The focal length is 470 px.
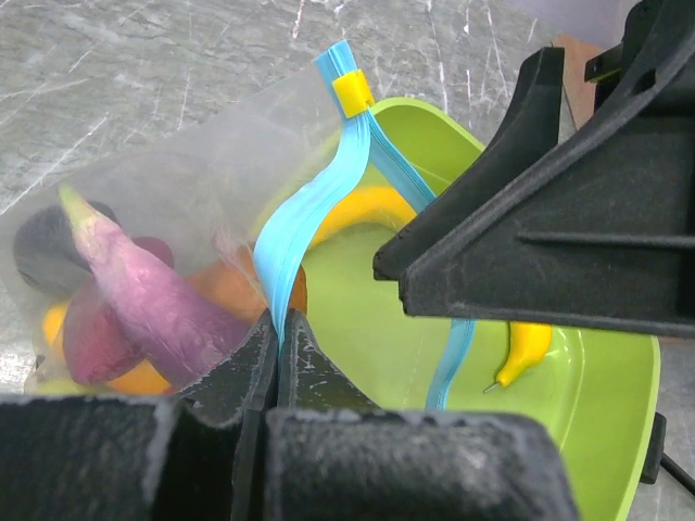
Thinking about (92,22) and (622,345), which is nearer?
(92,22)

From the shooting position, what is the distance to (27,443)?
3.0cm

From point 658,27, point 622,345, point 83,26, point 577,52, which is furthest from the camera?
point 577,52

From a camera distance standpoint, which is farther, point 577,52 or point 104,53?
point 577,52

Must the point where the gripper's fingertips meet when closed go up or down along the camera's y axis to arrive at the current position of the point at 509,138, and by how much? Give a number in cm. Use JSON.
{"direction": "up", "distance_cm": 7.0}

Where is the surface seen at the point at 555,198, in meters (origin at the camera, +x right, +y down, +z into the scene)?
(0.056, -0.017, 0.132)

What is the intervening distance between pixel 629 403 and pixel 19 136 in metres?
0.56

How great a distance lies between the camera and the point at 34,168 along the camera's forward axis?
0.34 metres

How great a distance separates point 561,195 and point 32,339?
322mm

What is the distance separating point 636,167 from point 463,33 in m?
0.57

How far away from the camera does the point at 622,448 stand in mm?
409

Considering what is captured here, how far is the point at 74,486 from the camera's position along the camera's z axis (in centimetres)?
2.9

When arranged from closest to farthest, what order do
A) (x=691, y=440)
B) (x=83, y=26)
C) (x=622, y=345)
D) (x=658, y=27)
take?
1. (x=658, y=27)
2. (x=83, y=26)
3. (x=622, y=345)
4. (x=691, y=440)

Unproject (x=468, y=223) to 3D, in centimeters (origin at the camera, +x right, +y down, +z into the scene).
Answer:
(3.3, -1.0, 13.2)

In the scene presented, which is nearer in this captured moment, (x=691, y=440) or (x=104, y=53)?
(x=104, y=53)

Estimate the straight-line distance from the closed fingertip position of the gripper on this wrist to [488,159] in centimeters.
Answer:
11.3

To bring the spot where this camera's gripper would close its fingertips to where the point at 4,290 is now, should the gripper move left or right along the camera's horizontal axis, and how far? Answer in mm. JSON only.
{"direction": "left", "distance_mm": 218}

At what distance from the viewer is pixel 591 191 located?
0.13 meters

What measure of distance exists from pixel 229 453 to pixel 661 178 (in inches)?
5.28

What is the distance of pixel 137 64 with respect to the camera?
405 millimetres

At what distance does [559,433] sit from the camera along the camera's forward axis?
1.499ft

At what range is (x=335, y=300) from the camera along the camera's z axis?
409 mm

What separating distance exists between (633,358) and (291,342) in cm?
45.0

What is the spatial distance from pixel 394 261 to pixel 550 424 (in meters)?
0.35

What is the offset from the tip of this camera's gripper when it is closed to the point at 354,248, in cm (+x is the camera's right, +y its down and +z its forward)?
(2.5, -3.0, 28.6)

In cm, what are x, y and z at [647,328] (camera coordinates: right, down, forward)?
(7.6, 1.7, 12.5)

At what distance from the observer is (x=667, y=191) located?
0.13m
